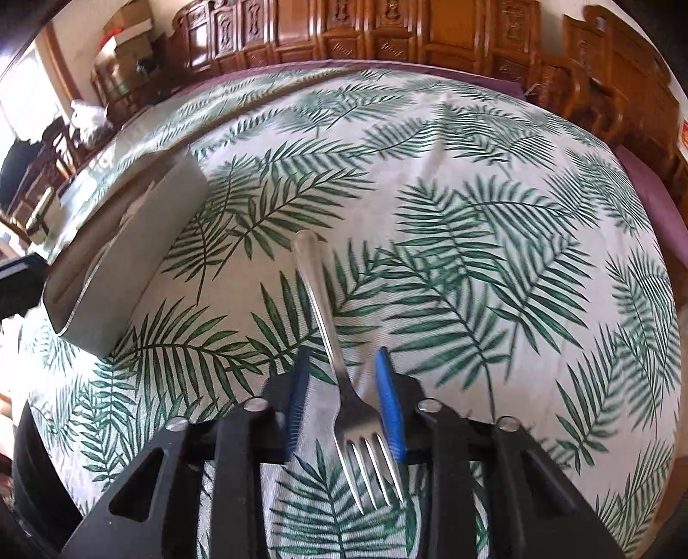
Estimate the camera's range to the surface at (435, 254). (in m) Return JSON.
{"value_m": 0.169}
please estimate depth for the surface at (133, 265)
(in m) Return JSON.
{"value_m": 0.165}
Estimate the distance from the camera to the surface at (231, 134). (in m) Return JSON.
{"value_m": 0.295}
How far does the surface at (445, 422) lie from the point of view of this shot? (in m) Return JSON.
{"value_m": 0.070}
